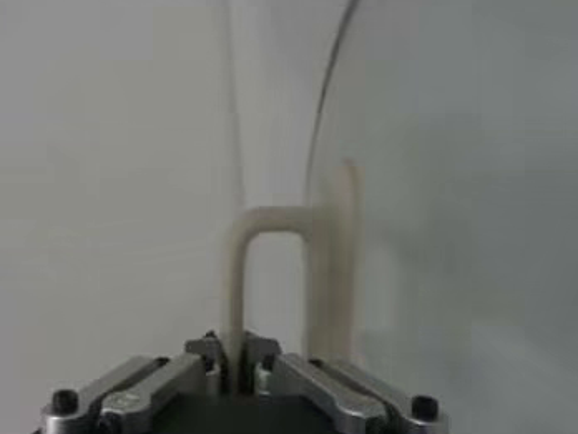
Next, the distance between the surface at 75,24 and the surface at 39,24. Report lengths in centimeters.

3.5 cm

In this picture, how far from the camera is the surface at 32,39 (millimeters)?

493 mm

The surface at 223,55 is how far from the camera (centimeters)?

54.3 cm

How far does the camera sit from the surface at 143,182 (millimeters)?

541 mm

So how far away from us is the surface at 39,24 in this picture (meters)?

0.493 m

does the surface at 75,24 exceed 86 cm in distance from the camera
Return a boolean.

false

